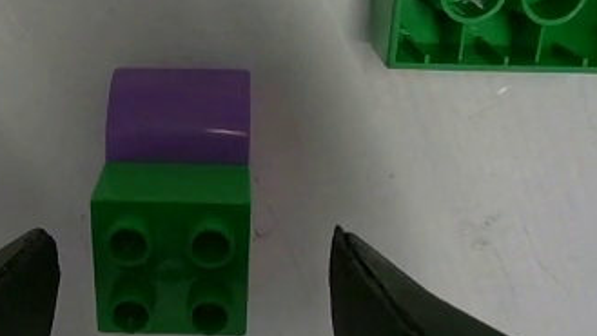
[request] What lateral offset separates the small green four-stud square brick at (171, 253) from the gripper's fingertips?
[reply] 4 millimeters left
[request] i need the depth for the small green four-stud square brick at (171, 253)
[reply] 141 millimeters
